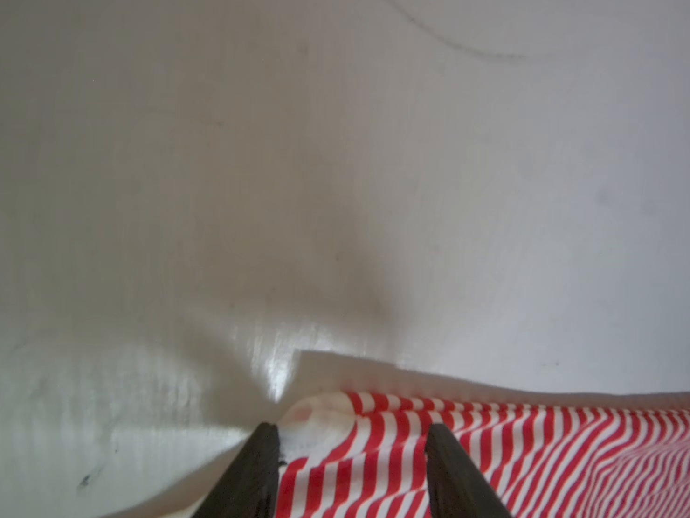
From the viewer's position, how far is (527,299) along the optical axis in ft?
0.367

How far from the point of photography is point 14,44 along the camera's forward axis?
0.194 feet

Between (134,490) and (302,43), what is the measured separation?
124 millimetres

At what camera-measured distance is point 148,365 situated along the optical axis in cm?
8.3

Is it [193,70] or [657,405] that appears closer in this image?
[193,70]

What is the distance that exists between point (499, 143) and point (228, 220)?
0.256ft

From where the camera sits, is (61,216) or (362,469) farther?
(362,469)

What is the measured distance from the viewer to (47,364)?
0.077 meters

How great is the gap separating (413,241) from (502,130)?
0.039 m

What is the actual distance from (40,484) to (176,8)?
0.381ft

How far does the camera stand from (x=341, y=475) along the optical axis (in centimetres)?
10.2

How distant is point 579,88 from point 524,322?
7.3 centimetres

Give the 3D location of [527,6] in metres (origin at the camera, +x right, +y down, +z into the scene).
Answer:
(0.047, -0.061, 0.081)

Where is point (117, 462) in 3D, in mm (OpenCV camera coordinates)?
(-65, 54, 89)

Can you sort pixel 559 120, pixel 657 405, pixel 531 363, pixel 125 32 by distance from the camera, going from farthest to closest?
pixel 657 405 > pixel 531 363 > pixel 559 120 > pixel 125 32

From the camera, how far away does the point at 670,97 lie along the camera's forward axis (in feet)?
0.332

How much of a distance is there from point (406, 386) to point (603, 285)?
8.8cm

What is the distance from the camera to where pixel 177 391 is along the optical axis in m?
0.088

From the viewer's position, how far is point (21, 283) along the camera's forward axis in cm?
7.0

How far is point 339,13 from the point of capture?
7.1 cm

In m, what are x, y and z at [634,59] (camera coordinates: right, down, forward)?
(0.088, -0.057, 0.094)

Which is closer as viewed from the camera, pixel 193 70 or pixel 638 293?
pixel 193 70

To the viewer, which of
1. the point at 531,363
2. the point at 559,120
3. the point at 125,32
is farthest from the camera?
the point at 531,363
